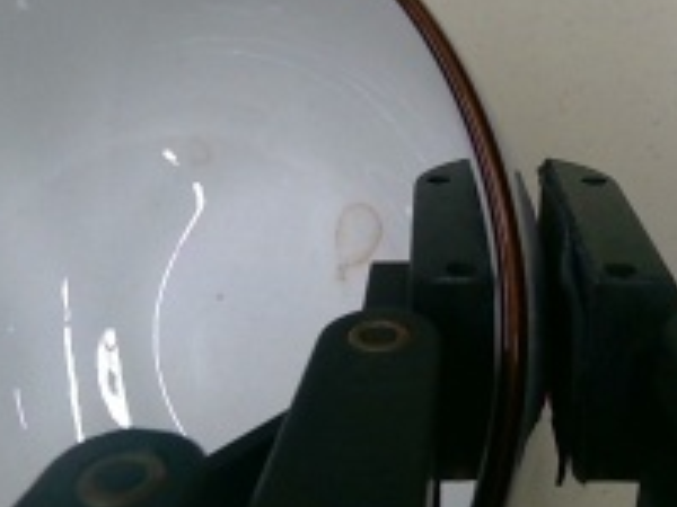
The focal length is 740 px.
Operator: Depth reading at the spot at pixel x=340, y=380, in cm? Format: JSON
Robot: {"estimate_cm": 7.1}
Operator: how far the spot at pixel x=79, y=370 from the spot at pixel x=590, y=11
(Unit: cm) Format: JSON
Robot: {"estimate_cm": 12.9}
Operator: The spot at pixel x=631, y=160 and the spot at pixel x=79, y=370: which is further from the camera? Format: JSON
Robot: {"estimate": "spot at pixel x=79, y=370"}
Operator: Is the spot at pixel x=59, y=258 out past 40 cm from the camera? Format: JSON
Robot: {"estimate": false}
Operator: Not the pixel distance, the real one: how far is the spot at pixel x=79, y=251 from the spot at pixel x=340, y=380, in cm? Format: JSON
Robot: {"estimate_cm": 10.6}
Operator: What depth would a depth sensor at the camera report for the spot at pixel x=658, y=153, in cm? Format: JSON
Robot: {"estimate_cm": 13.8}
Operator: Is the spot at pixel x=590, y=11 in excess of 7 cm from the lens? Format: JSON
Robot: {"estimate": true}
Operator: Is the spot at pixel x=79, y=251 more than 30 cm from where the picture was taken? Format: JSON
Robot: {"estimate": false}
